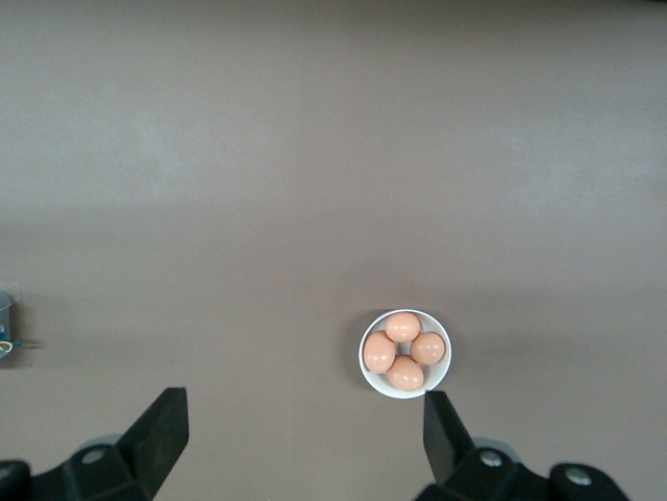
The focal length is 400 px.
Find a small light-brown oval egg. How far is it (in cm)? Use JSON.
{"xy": [427, 349], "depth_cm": 51.8}
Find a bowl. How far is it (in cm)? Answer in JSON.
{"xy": [434, 373], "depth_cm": 52.8}
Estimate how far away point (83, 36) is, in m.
0.511
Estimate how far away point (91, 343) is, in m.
0.556
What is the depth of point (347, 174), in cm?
53.5
